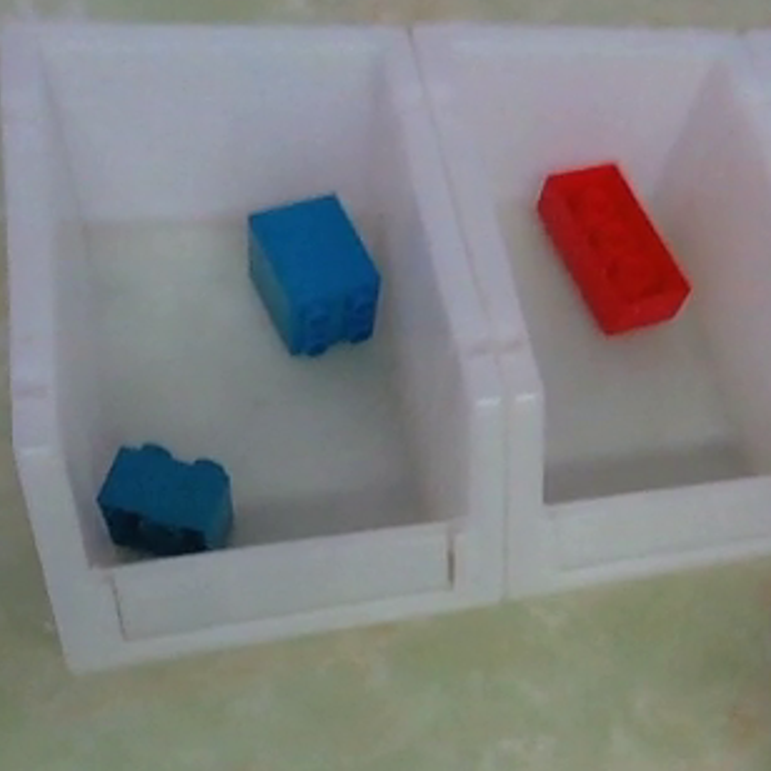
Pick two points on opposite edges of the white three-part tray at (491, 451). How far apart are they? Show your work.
Actual size ≈ 18.6 cm
Edge pixels: (578, 32), (597, 582)
Size in the image = √((597 - 578)² + (582 - 32)²) = 550 px
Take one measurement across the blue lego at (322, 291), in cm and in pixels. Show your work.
Actual size ≈ 4.7 cm
Edge pixels: (281, 208), (346, 338)
Size in the image = √((346 - 281)² + (338 - 208)²) = 145 px
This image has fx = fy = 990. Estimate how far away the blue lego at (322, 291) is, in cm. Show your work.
Depth = focal length · actual size / size in the image = 990 · 4.7 / 145 = 32.1 cm
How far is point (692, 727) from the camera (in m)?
0.321
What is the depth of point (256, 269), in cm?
33.8
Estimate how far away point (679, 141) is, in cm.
38.0
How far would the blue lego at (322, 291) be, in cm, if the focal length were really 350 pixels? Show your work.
Depth = focal length · actual size / size in the image = 350 · 4.7 / 145 = 11.3 cm
